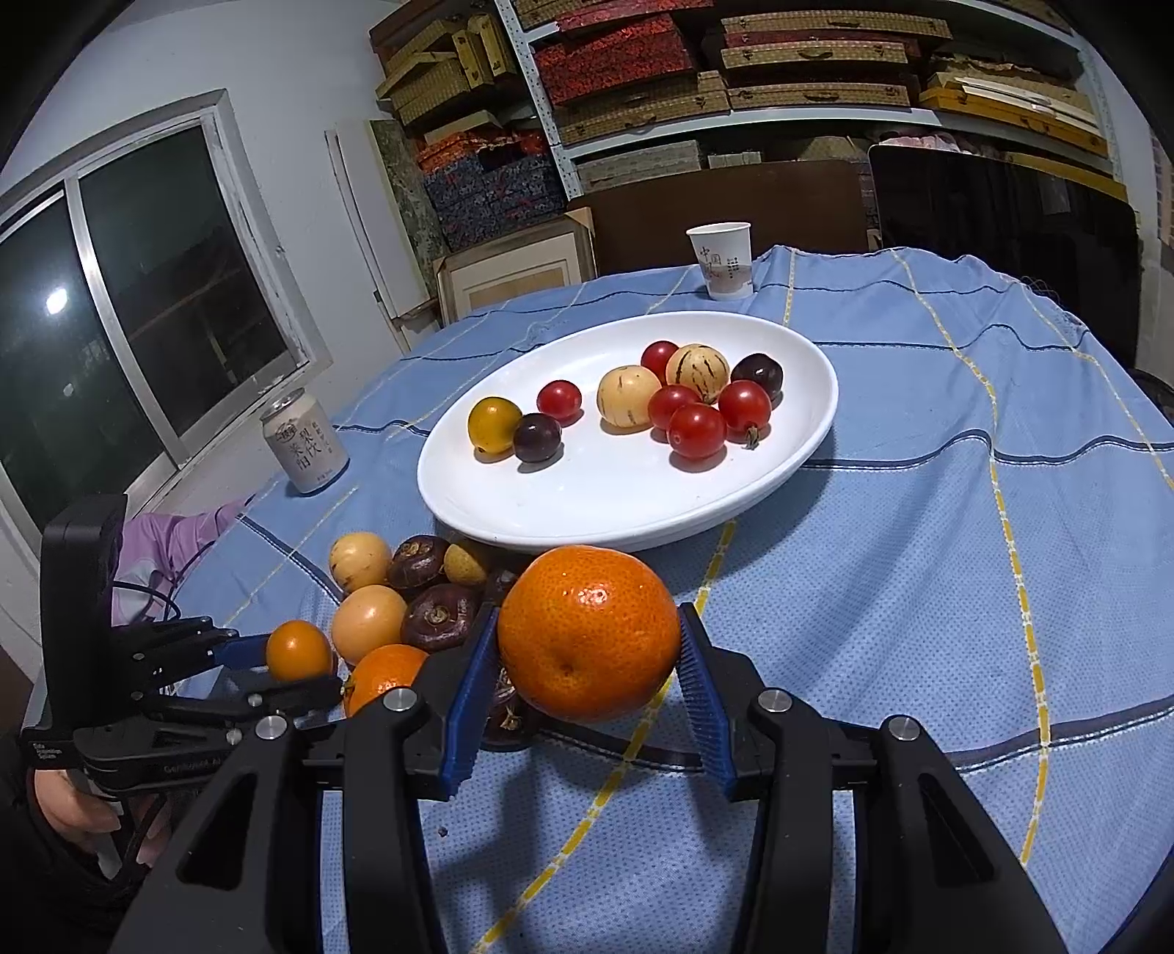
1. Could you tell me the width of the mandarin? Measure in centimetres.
It measures about 4.6 cm.
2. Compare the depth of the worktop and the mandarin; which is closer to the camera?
That would be the mandarin.
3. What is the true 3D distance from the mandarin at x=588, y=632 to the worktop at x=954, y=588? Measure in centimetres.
Best guess: 15.3 cm.
